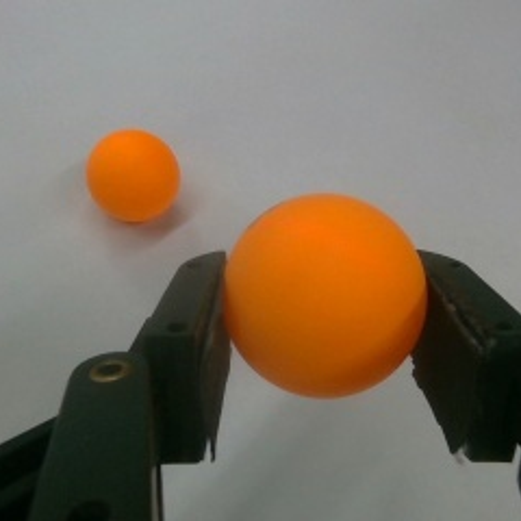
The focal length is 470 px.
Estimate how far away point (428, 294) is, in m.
0.082
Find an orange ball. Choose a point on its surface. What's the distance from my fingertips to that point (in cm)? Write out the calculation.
Where the fingertips would meet: pixel (314, 292), depth ≈ 11.4 cm
Orange ball: pixel (326, 276), depth ≈ 6.8 cm
Forward = object depth − fingertip depth = 6.8 − 11.4 = -4.6 cm
Right of the fingertips ≈ -0.2 cm
Down from the fingertips ≈ -0.5 cm
Distance = √(forward² + right² + down²) = √((-4.6)² + (-0.2)² + (-0.5)²) = 4.6 cm
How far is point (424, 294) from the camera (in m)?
0.078
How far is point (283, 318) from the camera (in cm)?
6.9
